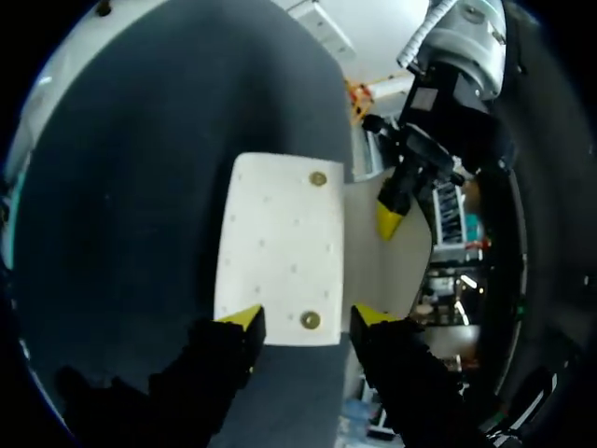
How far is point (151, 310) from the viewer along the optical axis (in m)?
0.148

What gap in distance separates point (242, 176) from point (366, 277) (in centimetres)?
17.6

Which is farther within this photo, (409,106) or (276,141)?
(276,141)

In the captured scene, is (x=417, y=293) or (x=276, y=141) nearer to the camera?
(x=417, y=293)

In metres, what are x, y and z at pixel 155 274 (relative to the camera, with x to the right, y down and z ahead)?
(-0.156, 0.045, 0.159)

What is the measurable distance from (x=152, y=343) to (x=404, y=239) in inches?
11.27

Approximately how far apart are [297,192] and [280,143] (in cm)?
17.1

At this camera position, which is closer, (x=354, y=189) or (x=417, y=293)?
(x=417, y=293)

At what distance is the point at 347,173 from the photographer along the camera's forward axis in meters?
0.549

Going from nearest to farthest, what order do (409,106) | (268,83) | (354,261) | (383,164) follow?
1. (409,106)
2. (354,261)
3. (268,83)
4. (383,164)

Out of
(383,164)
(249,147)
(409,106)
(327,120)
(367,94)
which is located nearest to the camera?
(409,106)

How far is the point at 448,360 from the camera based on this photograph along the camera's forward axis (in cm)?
209.1

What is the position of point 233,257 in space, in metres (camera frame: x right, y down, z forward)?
(-0.071, 0.025, 0.185)

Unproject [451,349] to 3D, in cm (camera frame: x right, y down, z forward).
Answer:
(356.3, 286.9, 320.2)

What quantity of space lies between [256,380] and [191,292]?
0.180 meters

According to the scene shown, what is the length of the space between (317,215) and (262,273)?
0.081 meters

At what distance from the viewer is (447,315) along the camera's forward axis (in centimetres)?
352.3

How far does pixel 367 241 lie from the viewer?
0.217m

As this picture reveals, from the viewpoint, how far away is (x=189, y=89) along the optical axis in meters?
0.184

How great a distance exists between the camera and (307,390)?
13.21 inches

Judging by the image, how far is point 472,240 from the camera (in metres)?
1.786

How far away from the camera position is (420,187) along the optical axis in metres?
0.169

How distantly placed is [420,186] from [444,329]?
5.250m
